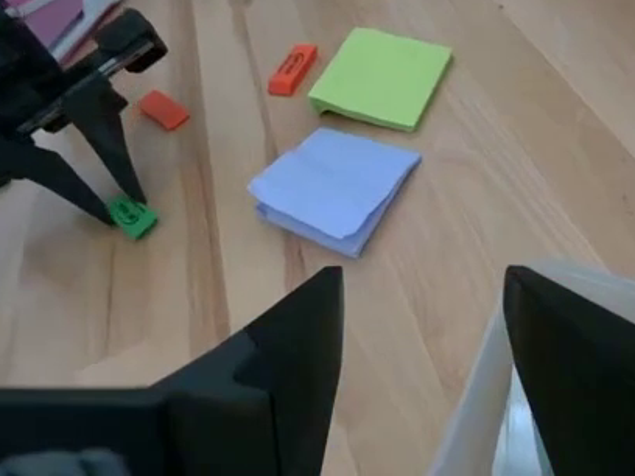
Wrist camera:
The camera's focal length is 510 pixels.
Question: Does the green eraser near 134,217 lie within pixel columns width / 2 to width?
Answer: no

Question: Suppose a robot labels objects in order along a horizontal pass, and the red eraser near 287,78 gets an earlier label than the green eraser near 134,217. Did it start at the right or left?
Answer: right

